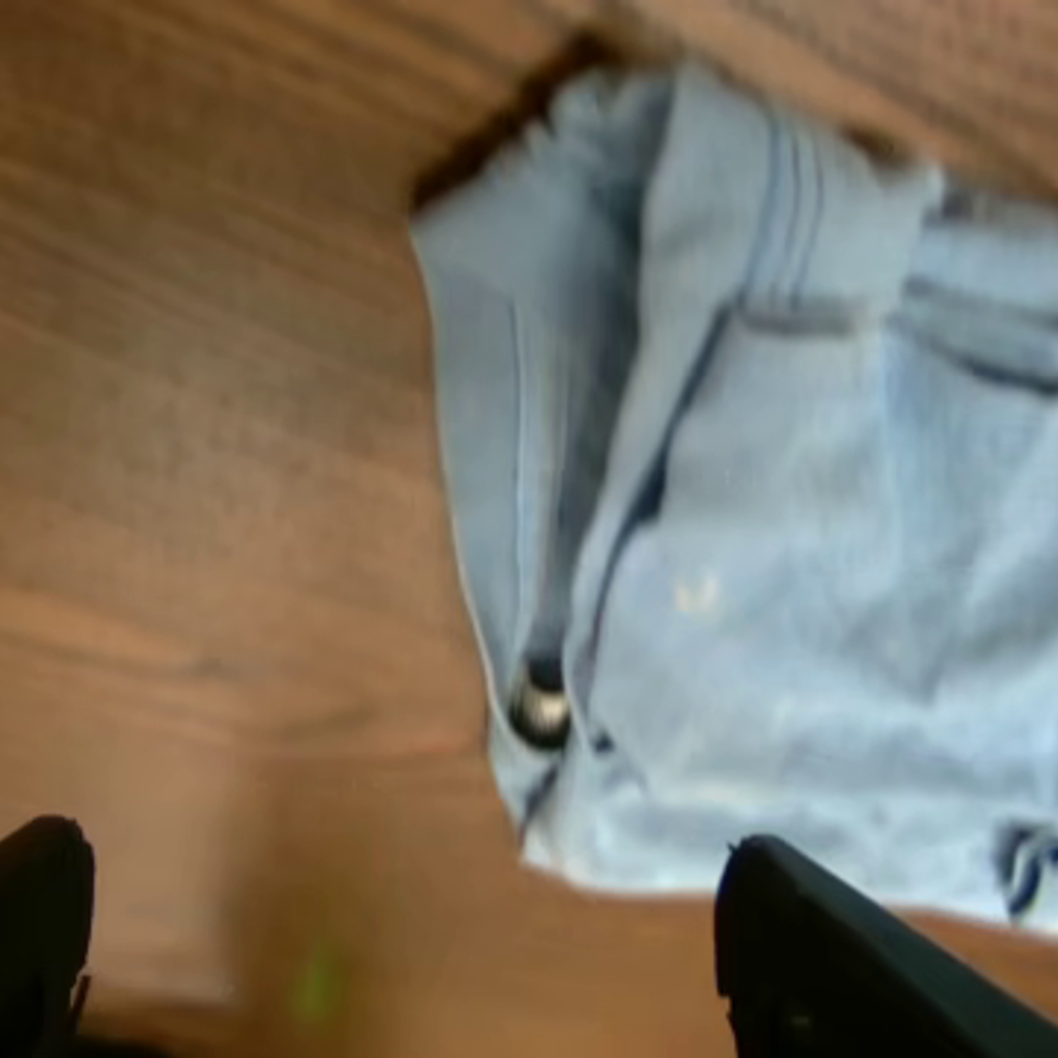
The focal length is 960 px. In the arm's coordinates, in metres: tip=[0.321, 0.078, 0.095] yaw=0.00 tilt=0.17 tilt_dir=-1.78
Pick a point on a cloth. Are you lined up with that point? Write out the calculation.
Cloth: pixel (894, 459)
Where the gripper would land: (428, 384)
Offset right in the picture ≈ 0.081 m
Offset up in the picture ≈ -0.001 m
Picture right, in the arm's axes = (cos(yaw), sin(yaw)) = (cos(0.00), sin(0.00)) = (1.000, 0.000)
Picture up, in the arm's axes = (-sin(yaw), cos(yaw)) = (0.000, 1.000)
Move = offset right * picture right + offset up * picture up = 0.081 * (1.000, 0.000) + (-0.001) * (0.000, 1.000) = (0.081, -0.001) m
Target = tip + move = (0.321, 0.078) + (0.081, -0.001) = (0.402, 0.077) m
Distance to move = sqrt(0.081^2 + (-0.001)^2) = 0.081 m
Lined up (within 0.02 m)? 0.081 >= 0.02, so no
